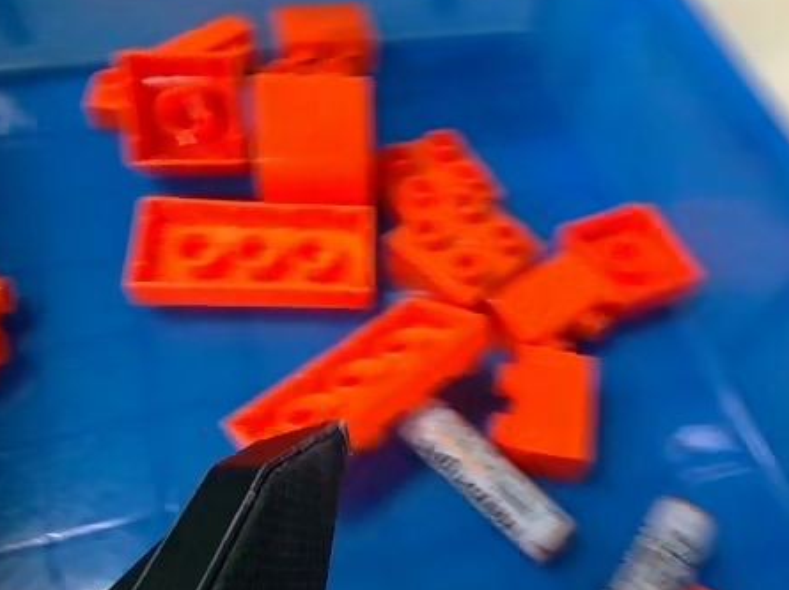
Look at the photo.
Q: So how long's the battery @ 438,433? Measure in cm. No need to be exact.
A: 5
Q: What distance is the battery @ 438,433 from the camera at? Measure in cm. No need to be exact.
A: 17
